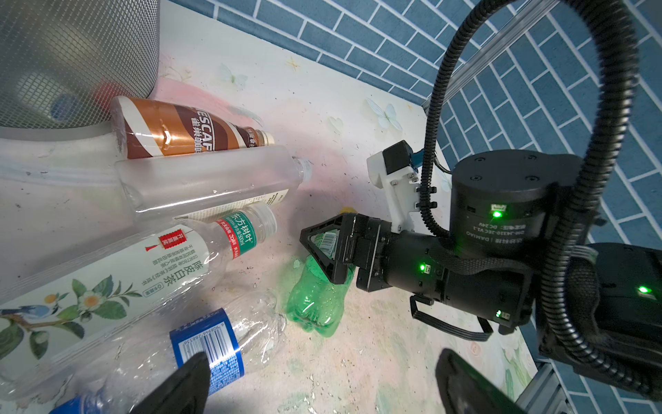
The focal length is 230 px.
Q1. As seen in the picture, which way should the gripper move horizontally to make room between itself and the green label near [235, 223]?
A1. right

Q2. Could you work out how the green label near [235, 223] must move to reach the green bottle near [316, 302], in terms of the camera's left/right, up/down and forward/back? (Unit: millimetres) Count right and up and forward as positive.
A2. 78, -83, 33

